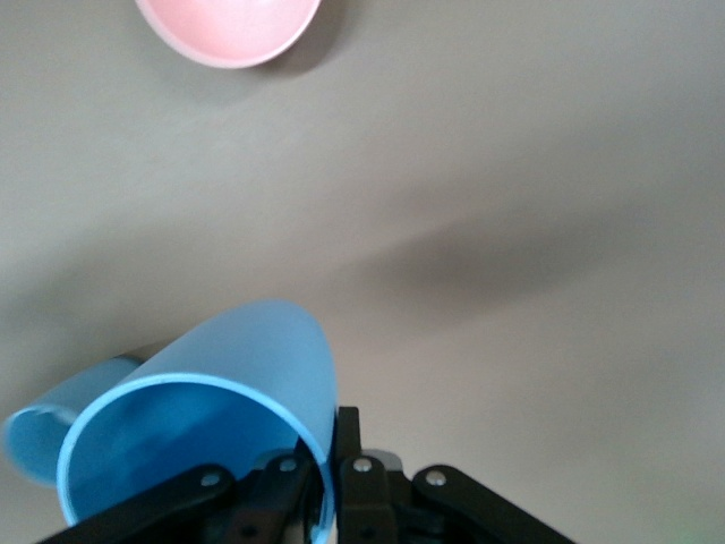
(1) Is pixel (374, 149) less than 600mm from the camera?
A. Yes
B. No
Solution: A
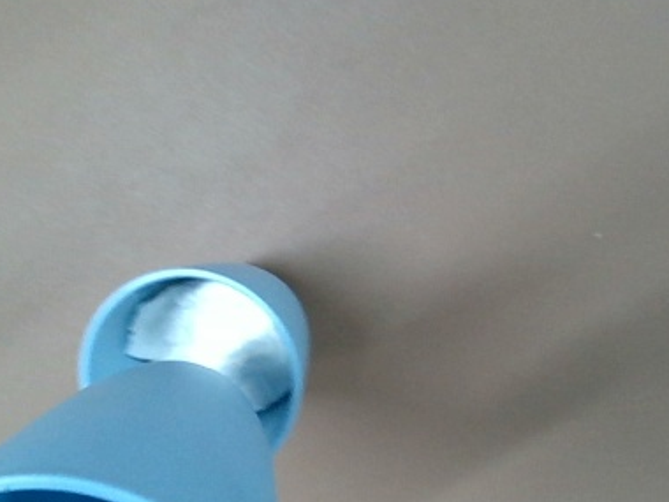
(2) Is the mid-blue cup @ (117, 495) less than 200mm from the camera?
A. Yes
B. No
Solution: A
